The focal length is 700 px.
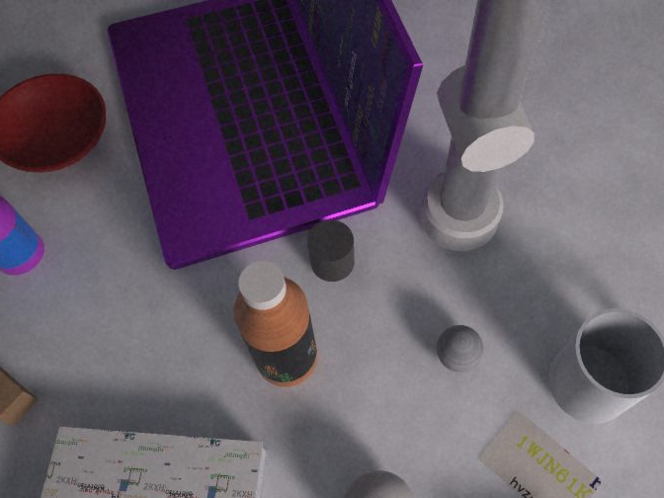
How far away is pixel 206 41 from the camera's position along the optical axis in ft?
2.49

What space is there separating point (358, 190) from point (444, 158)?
0.320ft

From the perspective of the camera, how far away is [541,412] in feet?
1.92

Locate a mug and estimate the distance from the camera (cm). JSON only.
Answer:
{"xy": [614, 364], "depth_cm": 59.6}

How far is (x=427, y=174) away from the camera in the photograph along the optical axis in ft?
2.27

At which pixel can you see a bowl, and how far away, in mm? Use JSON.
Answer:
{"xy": [45, 123], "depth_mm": 732}

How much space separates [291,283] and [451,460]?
8.08 inches

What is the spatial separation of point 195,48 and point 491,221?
1.213ft

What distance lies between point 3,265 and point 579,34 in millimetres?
631

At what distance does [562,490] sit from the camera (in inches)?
21.89

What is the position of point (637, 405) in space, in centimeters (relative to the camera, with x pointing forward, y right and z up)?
(58.3, 26.0, -13.4)

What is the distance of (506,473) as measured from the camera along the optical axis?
56.4cm

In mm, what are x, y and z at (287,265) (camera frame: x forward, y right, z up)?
(655, -41, -15)

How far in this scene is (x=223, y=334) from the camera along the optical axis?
62.8cm

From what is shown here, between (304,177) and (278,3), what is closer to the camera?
(304,177)

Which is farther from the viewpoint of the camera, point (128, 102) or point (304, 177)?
point (128, 102)

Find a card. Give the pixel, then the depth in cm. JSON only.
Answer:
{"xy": [537, 463], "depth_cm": 56.6}

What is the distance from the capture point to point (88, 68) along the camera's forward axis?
767 millimetres

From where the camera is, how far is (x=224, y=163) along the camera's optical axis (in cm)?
69.3

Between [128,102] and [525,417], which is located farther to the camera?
[128,102]
